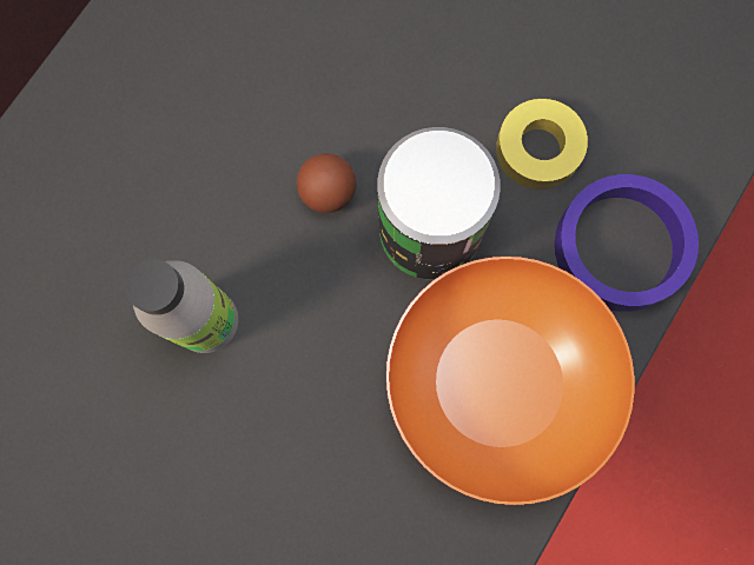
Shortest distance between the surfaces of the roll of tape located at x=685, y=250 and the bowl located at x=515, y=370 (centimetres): 1.3
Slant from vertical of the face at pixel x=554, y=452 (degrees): 53
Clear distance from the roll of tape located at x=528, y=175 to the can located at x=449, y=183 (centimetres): 3.5
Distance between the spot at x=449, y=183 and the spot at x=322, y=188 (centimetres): 11.0
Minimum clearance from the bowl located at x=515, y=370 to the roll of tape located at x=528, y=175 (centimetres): 7.1
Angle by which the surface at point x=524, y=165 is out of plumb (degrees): 90
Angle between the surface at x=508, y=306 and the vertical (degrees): 59
